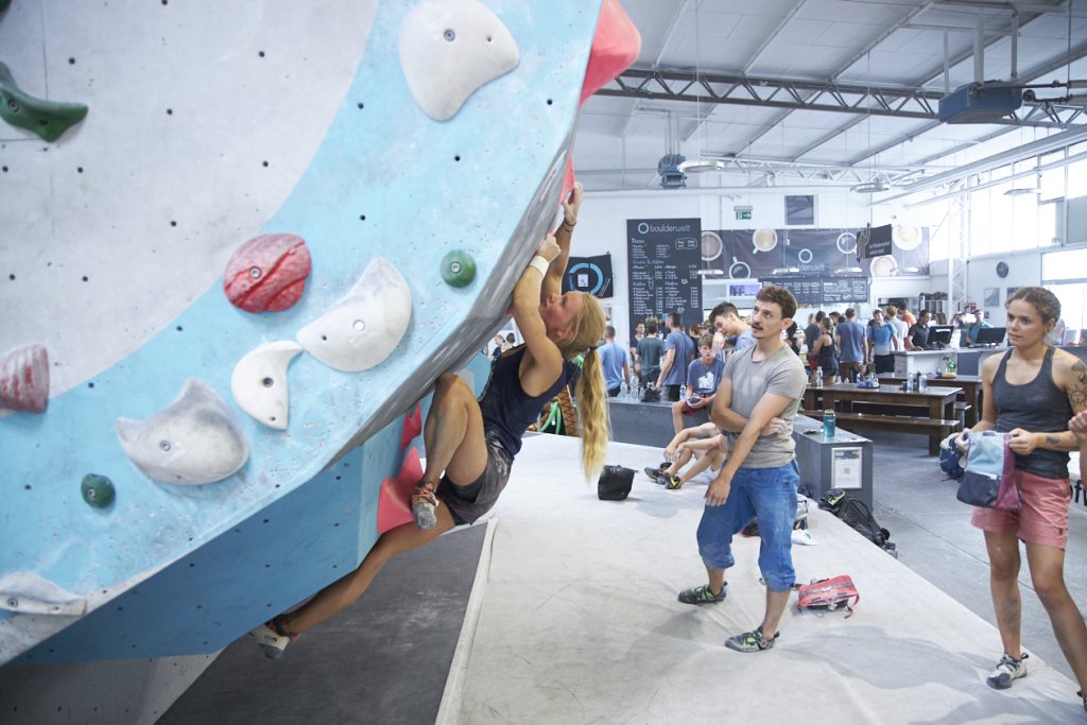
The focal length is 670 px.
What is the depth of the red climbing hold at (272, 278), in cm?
156.1
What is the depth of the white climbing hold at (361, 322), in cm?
156.6
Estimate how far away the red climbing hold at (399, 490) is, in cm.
224.4
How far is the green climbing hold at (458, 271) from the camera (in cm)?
159.7
